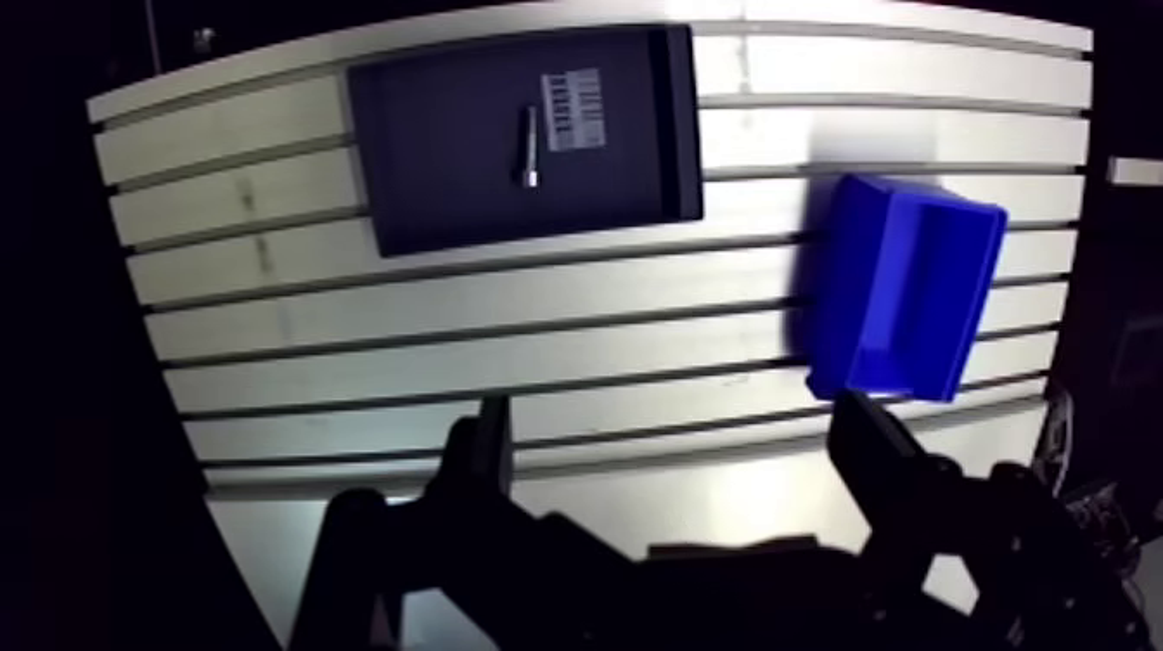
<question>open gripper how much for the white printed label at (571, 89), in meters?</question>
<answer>0.036 m</answer>
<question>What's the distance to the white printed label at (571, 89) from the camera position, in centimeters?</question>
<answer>39.7 cm</answer>
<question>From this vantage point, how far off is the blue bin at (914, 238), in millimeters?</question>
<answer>451 mm</answer>
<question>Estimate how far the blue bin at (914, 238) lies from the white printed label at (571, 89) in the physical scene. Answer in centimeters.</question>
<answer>28.1 cm</answer>
